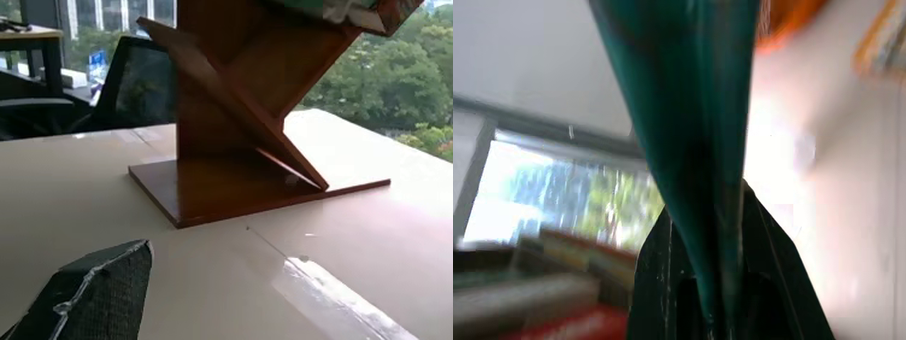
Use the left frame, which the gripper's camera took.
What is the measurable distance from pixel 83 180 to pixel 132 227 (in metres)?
0.132

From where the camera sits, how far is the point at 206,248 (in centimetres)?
41.8

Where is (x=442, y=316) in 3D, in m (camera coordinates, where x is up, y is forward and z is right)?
(-0.106, 0.326, 0.157)

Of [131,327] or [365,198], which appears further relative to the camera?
[365,198]

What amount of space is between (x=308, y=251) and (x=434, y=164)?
1.047ft

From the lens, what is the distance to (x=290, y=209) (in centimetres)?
48.6

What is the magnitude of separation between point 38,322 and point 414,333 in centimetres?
30.3

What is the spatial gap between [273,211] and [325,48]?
174mm

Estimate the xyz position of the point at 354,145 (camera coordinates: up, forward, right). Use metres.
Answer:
(0.036, 0.684, 0.187)

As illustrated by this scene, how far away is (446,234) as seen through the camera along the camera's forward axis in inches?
17.37

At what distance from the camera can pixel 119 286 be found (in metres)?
0.083

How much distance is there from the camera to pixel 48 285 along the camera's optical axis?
0.076 m

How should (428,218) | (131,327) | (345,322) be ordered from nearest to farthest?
(131,327) → (345,322) → (428,218)

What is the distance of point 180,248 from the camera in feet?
1.371

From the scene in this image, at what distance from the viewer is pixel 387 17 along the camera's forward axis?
0.433 metres

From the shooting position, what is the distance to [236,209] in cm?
47.1

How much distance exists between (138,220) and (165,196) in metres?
0.043

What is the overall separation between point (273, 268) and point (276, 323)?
0.068m

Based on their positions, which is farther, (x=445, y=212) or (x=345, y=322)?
(x=445, y=212)

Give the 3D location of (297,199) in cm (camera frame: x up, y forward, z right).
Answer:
(-3.2, 50.0, 7.5)

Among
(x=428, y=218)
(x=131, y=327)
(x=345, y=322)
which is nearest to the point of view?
(x=131, y=327)

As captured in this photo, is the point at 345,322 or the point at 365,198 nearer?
the point at 345,322

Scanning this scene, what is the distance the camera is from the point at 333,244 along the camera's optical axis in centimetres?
42.2
